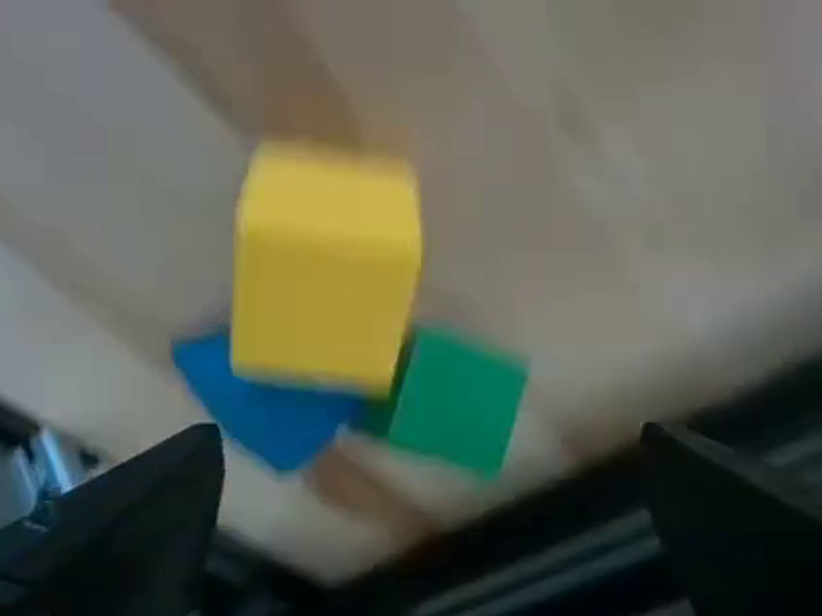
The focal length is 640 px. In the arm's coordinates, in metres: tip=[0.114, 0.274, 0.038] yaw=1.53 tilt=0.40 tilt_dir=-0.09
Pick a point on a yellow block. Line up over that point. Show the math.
Yellow block: at (327, 292)
Where the gripper would land: (440, 283)
Gap right in the picture ≈ -0.022 m
Gap up in the picture ≈ 0.017 m
Picture right, in the arm's axes = (cos(yaw), sin(yaw)) = (cos(1.53), sin(1.53)) = (0.041, 0.999)
Picture up, in the arm's axes = (-sin(yaw), cos(yaw)) = (-0.999, 0.041)
Move = gap right × picture right + gap up × picture up = -0.022 × (0.041, 0.999) + 0.017 × (-0.999, 0.041) = (-0.018, -0.021) m
New position = tip + move = (0.114, 0.274) + (-0.018, -0.021) = (0.096, 0.253) m
Length of the move = √((-0.018)² + (-0.021)²) = 0.028 m
Lined up before the move (within 0.02 m)? 0.028 ≥ 0.02, so no
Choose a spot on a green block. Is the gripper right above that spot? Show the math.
Green block: at (458, 401)
Where the gripper would land: (440, 283)
Gap right in the picture ≈ 0.006 m
Gap up in the picture ≈ -0.026 m
Picture right, in the arm's axes = (cos(yaw), sin(yaw)) = (cos(1.53), sin(1.53)) = (0.041, 0.999)
Picture up, in the arm's axes = (-sin(yaw), cos(yaw)) = (-0.999, 0.041)
Move = gap right × picture right + gap up × picture up = 0.006 × (0.041, 0.999) + (-0.026) × (-0.999, 0.041) = (0.026, 0.005) m
New position = tip + move = (0.114, 0.274) + (0.026, 0.005) = (0.140, 0.279) m
Length of the move = √(0.026² + 0.005²) = 0.026 m
Lined up (within 0.02 m)? 0.026 ≥ 0.02, so no
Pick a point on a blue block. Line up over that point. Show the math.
Blue block: at (269, 415)
Where the gripper would land: (440, 283)
Gap right in the picture ≈ -0.040 m
Gap up in the picture ≈ -0.031 m
Picture right, in the arm's axes = (cos(yaw), sin(yaw)) = (cos(1.53), sin(1.53)) = (0.041, 0.999)
Picture up, in the arm's axes = (-sin(yaw), cos(yaw)) = (-0.999, 0.041)
Move = gap right × picture right + gap up × picture up = -0.040 × (0.041, 0.999) + (-0.031) × (-0.999, 0.041) = (0.029, -0.041) m
New position = tip + move = (0.114, 0.274) + (0.029, -0.041) = (0.143, 0.233) m
Length of the move = √(0.029² + (-0.041)²) = 0.050 m
Lined up before the move (within 0.02 m)? 0.050 ≥ 0.02, so no
